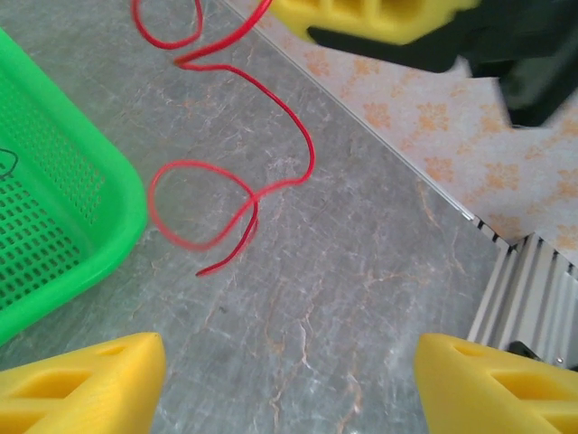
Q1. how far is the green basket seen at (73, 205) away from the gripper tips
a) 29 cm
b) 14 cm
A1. a

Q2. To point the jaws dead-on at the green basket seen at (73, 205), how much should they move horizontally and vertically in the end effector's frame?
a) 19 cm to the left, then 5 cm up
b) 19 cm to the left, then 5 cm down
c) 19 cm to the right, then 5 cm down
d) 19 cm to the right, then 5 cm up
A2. b

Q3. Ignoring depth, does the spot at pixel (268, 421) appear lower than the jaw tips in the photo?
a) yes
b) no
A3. a

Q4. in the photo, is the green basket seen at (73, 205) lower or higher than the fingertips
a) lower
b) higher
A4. b

